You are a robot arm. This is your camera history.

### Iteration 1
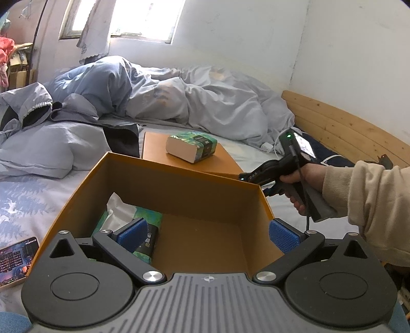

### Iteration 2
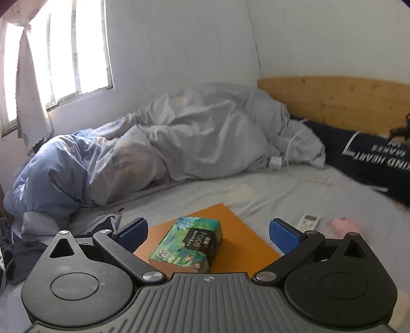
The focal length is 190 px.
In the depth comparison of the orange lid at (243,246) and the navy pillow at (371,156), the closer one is the orange lid.
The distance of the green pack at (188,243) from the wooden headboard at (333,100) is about 41.6 in.
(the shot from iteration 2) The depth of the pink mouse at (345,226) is 14.4 in.
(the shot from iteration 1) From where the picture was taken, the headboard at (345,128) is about 39.1 in away.
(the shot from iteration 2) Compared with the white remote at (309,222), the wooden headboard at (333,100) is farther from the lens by 16.7 in.
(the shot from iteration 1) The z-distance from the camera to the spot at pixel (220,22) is 44.1 in.
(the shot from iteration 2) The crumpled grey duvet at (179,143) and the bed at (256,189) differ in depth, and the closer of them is the bed.
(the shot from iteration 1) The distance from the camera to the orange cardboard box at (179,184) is 13.3 in.
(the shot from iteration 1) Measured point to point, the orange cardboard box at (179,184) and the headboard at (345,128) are 46.7 in apart.
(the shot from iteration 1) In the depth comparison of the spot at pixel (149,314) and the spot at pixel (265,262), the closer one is the spot at pixel (149,314).
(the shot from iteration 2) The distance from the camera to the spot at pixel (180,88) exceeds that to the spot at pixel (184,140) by 14.7 in.
